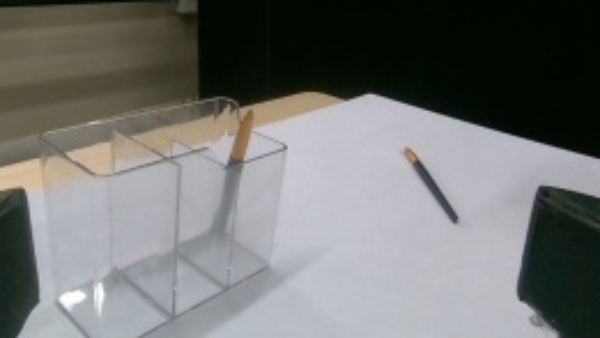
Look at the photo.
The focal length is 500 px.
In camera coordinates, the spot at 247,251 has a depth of 30.2 cm.
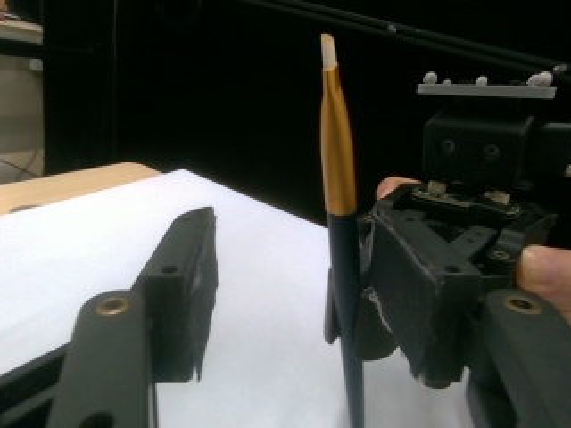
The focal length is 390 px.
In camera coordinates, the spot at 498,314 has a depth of 6.6 cm.
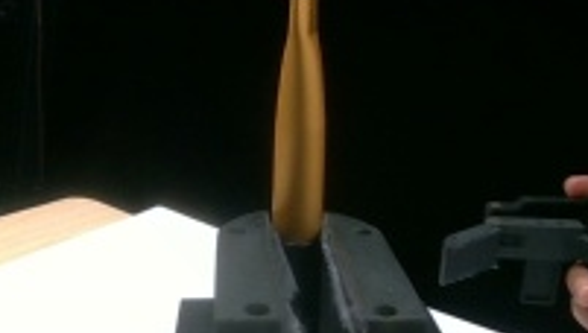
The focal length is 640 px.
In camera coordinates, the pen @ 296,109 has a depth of 10.1 cm.
